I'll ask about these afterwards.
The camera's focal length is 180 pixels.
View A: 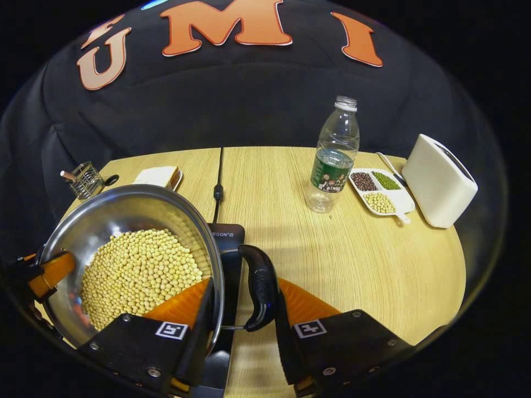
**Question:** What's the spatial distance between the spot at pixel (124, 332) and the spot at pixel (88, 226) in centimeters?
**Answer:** 22.5cm

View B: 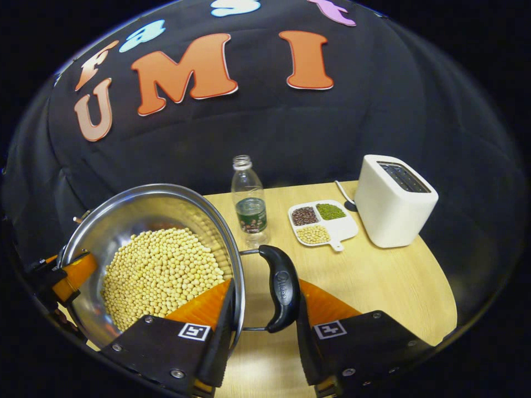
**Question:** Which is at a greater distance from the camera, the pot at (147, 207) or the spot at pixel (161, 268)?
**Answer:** The pot at (147, 207)

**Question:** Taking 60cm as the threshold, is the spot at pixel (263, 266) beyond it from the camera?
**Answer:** Nope

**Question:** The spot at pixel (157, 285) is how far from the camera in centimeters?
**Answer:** 15.2cm

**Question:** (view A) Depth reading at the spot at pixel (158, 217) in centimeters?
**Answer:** 19.6cm

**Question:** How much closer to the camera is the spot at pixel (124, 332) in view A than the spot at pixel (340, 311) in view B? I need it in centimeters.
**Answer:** 3.6cm

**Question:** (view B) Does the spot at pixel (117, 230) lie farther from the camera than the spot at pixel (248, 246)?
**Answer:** Nope

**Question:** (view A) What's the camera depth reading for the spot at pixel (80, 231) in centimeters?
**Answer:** 15.1cm

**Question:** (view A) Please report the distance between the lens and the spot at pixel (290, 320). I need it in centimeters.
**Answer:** 7.1cm

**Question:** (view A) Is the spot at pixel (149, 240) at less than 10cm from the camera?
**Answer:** Nope

